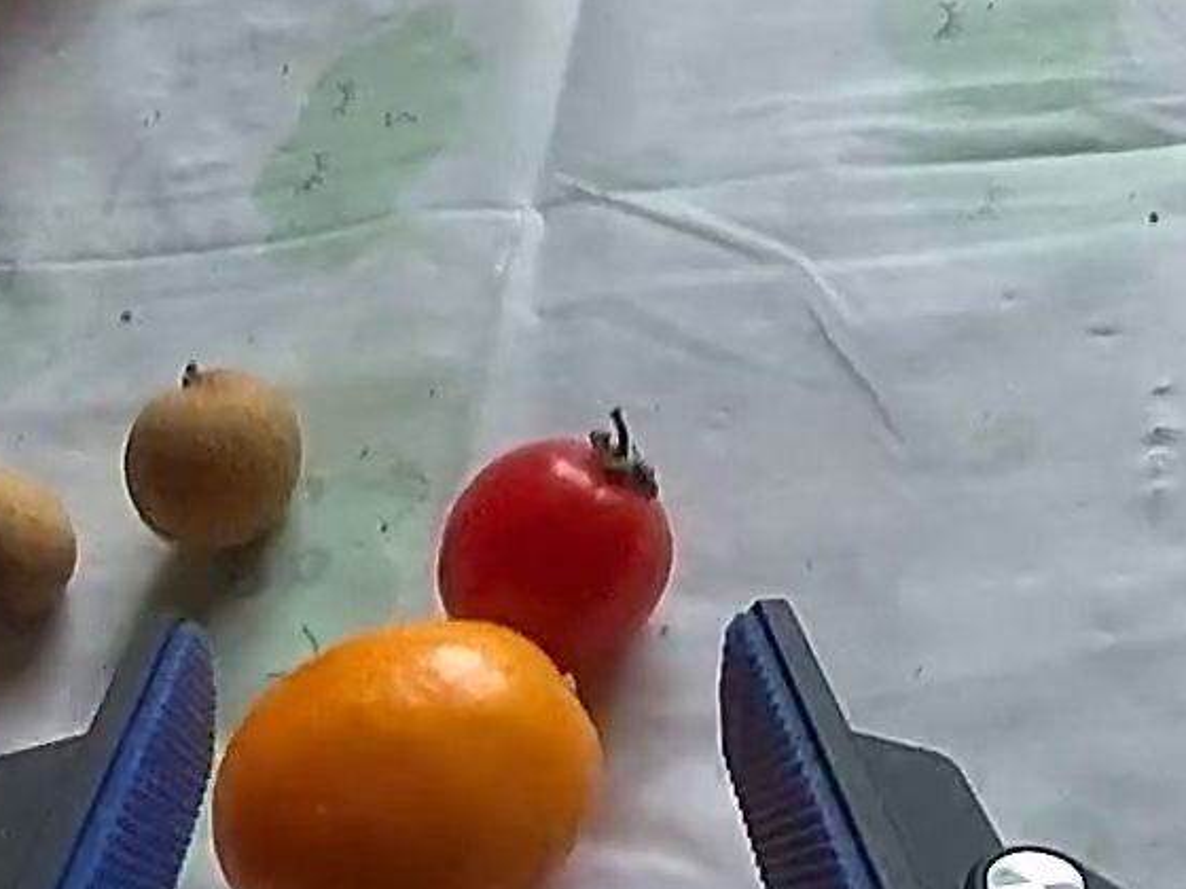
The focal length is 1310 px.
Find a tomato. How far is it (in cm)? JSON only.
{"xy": [555, 551], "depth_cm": 15.2}
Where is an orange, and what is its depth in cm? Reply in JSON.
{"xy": [409, 792], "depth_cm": 12.7}
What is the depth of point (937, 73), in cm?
21.1
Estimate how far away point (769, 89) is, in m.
0.22
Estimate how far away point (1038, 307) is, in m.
0.17
